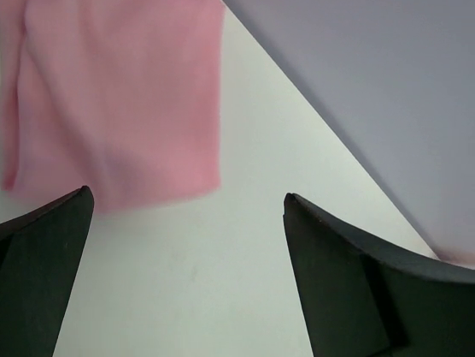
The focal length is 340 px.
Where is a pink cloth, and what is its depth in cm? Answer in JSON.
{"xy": [109, 34], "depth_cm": 26.9}
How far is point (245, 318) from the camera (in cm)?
43.4
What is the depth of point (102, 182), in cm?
27.7
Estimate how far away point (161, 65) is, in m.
0.296
